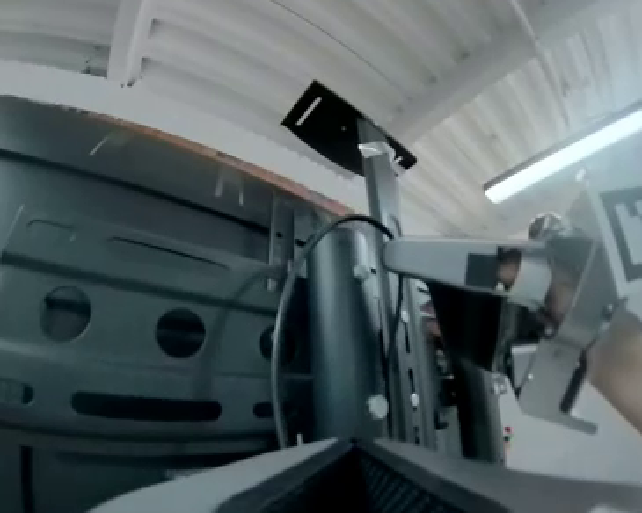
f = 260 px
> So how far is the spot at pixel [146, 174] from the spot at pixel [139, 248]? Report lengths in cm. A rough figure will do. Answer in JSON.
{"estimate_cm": 17}
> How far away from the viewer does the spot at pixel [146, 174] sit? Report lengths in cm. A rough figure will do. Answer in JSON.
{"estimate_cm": 27}
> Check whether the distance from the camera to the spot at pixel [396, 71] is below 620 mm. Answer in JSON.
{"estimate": false}
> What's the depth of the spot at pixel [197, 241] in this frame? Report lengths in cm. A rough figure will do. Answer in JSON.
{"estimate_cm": 27}
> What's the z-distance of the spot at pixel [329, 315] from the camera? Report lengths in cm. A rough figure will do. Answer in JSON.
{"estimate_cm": 17}
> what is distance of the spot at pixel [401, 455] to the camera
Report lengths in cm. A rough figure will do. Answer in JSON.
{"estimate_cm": 8}
